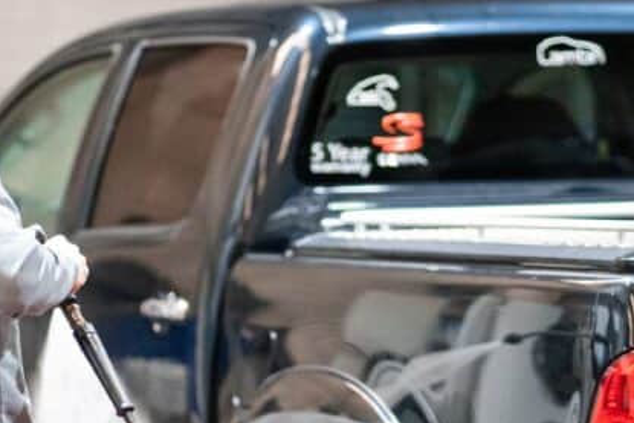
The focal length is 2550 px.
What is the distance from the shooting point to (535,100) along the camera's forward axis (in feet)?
20.4

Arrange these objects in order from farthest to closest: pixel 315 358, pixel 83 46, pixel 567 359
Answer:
1. pixel 83 46
2. pixel 315 358
3. pixel 567 359

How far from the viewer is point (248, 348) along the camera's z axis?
5657 mm

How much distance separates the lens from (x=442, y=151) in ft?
20.0

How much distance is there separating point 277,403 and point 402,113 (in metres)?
0.97

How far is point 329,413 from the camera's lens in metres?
5.14

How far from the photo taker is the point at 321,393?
519cm

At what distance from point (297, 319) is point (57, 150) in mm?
1589

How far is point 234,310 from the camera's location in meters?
5.74

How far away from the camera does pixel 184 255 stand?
19.6 feet

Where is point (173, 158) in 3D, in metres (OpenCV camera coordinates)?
(-0.35, -0.13, 6.26)

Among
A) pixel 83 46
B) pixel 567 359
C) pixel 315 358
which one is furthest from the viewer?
pixel 83 46

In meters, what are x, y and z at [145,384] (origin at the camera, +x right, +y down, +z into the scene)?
(-0.41, 0.41, 6.06)

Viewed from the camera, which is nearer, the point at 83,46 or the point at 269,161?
the point at 269,161

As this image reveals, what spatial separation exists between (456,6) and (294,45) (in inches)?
17.9

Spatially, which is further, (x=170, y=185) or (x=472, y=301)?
(x=170, y=185)

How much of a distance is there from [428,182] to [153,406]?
2.76 ft

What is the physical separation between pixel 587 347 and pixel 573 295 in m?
0.11

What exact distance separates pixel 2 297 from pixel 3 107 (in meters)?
3.15

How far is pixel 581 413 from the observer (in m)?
4.45

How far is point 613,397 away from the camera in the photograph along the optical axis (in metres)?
4.39

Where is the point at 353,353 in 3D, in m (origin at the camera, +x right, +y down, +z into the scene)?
(0.07, 0.29, 5.20)
